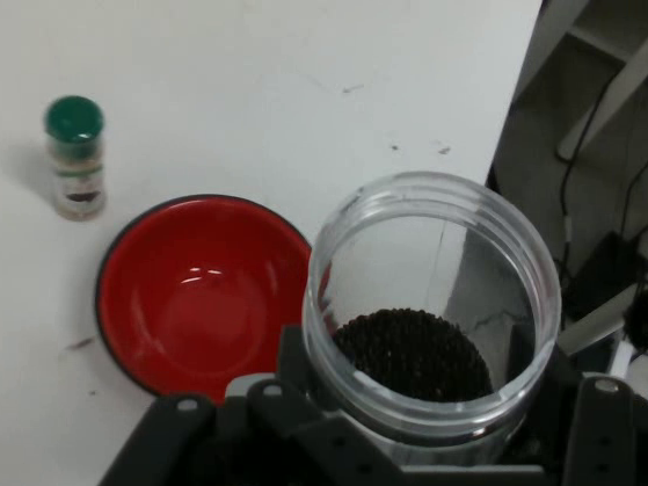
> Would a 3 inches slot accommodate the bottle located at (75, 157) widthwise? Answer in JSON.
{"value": true}
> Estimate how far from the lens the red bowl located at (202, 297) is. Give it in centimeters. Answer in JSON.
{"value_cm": 51.7}
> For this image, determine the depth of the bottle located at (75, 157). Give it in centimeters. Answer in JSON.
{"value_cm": 45.8}
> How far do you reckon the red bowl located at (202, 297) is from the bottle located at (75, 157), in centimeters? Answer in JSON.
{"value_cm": 13.2}
